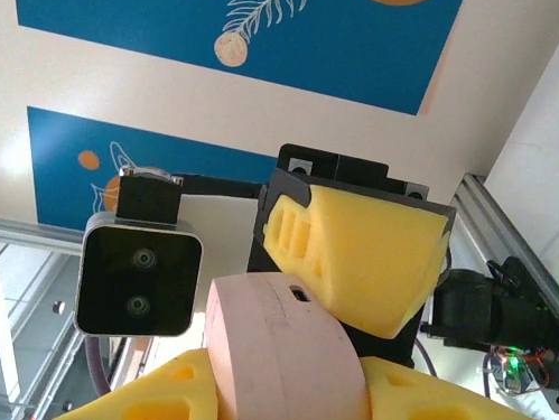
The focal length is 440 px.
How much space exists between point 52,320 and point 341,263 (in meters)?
5.474

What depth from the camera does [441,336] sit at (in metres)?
0.469

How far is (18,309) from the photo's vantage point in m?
4.418

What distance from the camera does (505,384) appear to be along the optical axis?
52.1 centimetres

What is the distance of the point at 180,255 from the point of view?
0.505ft

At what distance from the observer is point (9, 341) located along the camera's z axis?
3.969 metres

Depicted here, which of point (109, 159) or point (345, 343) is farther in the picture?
point (109, 159)

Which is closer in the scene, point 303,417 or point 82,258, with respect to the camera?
point 303,417

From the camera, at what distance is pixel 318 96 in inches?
27.21

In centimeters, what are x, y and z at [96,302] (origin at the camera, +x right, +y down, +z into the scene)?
(-6.1, 3.1, 14.8)

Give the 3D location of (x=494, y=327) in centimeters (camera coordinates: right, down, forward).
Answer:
(23.9, 13.1, 47.6)

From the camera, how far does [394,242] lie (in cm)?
10.0

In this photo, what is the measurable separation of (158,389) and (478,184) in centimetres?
73.6

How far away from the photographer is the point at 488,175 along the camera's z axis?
26.98 inches

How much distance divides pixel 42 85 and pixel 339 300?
0.744 m

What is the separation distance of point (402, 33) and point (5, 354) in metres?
4.507

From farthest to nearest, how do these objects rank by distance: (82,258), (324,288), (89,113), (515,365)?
(89,113)
(515,365)
(82,258)
(324,288)

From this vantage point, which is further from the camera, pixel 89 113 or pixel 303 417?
pixel 89 113

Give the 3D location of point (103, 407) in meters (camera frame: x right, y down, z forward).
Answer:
(-0.028, 0.031, 0.069)

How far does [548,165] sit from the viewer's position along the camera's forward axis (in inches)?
21.88

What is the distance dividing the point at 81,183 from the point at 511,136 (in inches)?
28.13

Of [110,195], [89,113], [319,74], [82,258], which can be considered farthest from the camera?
[110,195]

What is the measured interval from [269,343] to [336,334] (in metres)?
0.015
